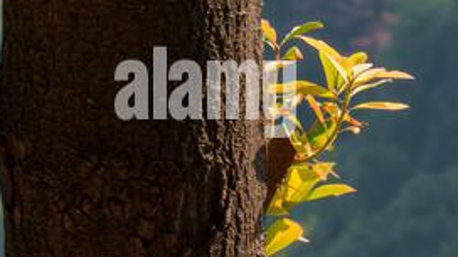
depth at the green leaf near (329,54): 2.43 m
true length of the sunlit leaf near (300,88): 0.07 m
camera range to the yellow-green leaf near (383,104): 2.46 m
